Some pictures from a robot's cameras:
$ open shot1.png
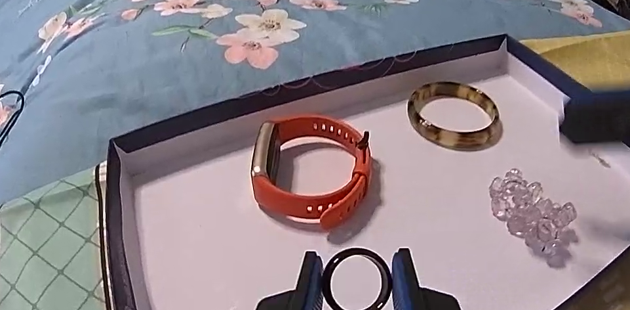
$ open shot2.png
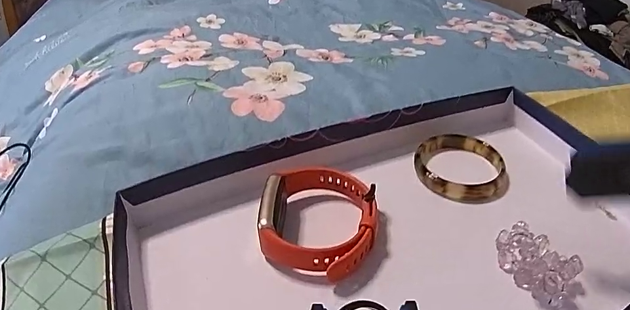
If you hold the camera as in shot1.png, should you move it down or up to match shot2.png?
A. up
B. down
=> A
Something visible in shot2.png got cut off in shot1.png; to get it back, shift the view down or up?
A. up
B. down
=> A
